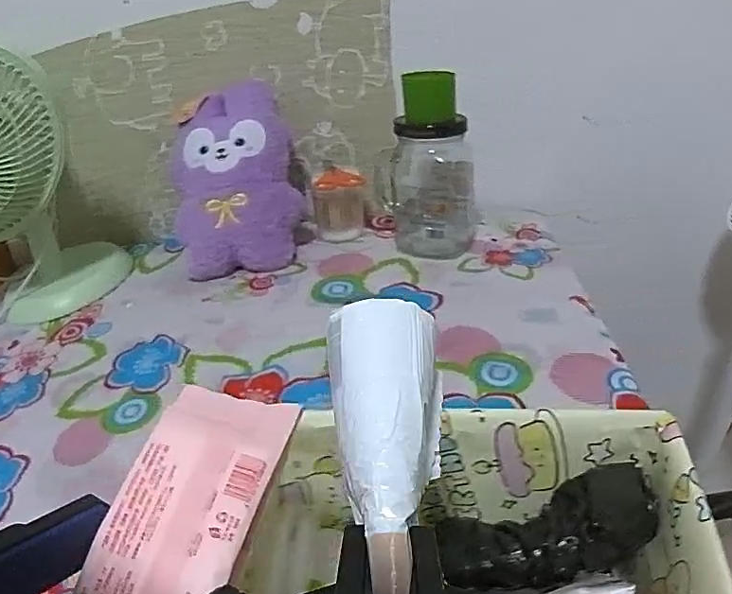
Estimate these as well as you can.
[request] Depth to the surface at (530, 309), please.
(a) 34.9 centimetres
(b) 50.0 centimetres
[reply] b
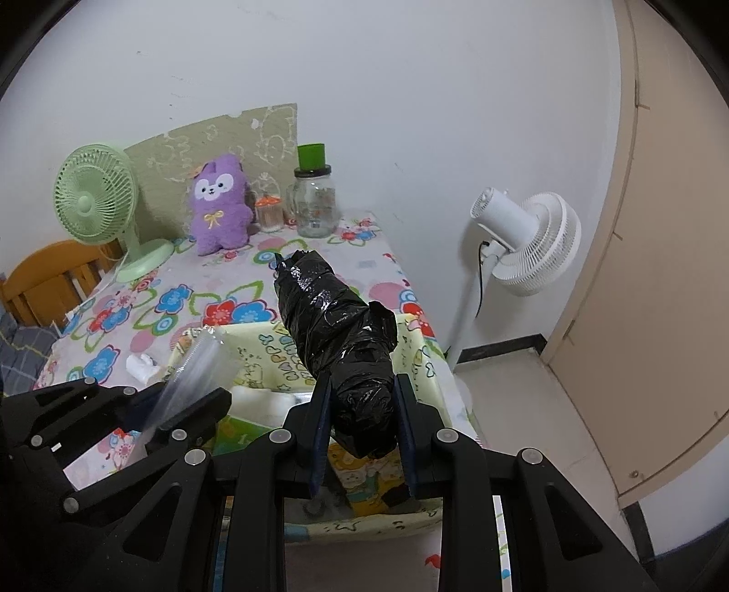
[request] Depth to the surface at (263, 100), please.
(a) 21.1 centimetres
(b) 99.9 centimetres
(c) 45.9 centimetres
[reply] c
